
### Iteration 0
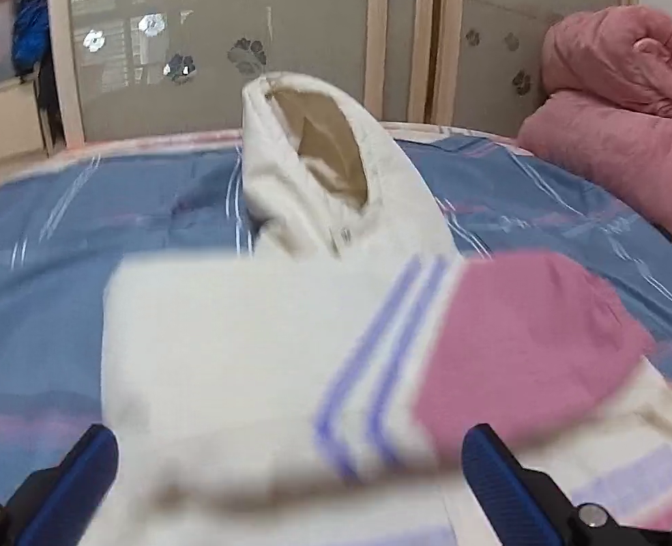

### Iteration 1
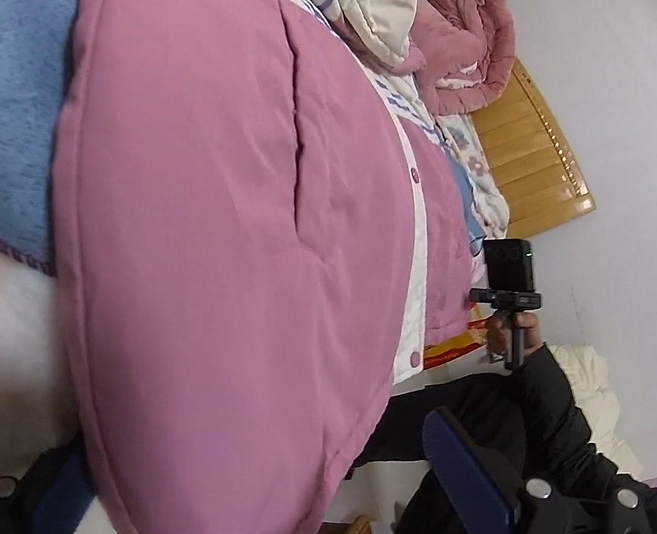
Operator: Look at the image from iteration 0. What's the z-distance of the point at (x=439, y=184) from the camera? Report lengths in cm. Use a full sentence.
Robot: The camera is separated from the point at (x=439, y=184) by 71.2 centimetres.
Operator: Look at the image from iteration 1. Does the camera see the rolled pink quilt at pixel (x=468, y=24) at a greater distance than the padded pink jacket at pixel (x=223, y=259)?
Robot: Yes
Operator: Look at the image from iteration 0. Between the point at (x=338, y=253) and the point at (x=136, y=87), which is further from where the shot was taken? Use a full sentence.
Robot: Between the point at (x=136, y=87) and the point at (x=338, y=253), the object deeper in the scene is the point at (x=136, y=87).
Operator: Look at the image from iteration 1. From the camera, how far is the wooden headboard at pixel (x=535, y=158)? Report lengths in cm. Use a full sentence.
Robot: Along the camera's viewing axis, the wooden headboard at pixel (x=535, y=158) is 130.5 centimetres out.
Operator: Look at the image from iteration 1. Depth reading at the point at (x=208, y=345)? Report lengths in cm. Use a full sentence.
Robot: In camera coordinates, the point at (x=208, y=345) has a depth of 8.2 centimetres.
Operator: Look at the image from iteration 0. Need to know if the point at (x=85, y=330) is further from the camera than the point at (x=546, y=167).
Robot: No
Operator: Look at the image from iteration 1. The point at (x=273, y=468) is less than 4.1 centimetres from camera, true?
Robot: No
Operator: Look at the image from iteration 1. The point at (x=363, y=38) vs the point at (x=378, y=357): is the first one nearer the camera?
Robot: No
